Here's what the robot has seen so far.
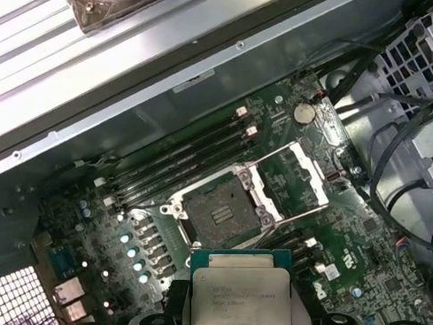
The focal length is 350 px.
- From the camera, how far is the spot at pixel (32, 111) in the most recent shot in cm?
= 37.1
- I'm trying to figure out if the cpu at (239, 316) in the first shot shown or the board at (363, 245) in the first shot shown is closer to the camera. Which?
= cpu
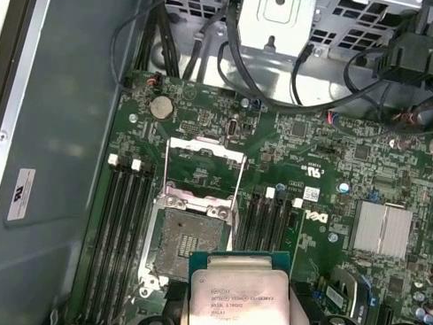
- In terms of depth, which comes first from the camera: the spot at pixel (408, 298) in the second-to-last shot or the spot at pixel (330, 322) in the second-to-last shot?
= spot at pixel (330, 322) in the second-to-last shot
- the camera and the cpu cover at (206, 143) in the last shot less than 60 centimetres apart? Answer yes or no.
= Yes
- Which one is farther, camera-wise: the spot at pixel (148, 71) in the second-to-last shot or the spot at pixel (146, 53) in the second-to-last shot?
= spot at pixel (146, 53) in the second-to-last shot
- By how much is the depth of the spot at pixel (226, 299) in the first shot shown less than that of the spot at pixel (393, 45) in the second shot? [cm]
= 9.0
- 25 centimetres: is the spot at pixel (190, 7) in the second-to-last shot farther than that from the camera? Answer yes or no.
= Yes
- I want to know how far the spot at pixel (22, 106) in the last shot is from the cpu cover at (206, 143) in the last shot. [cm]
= 16.6
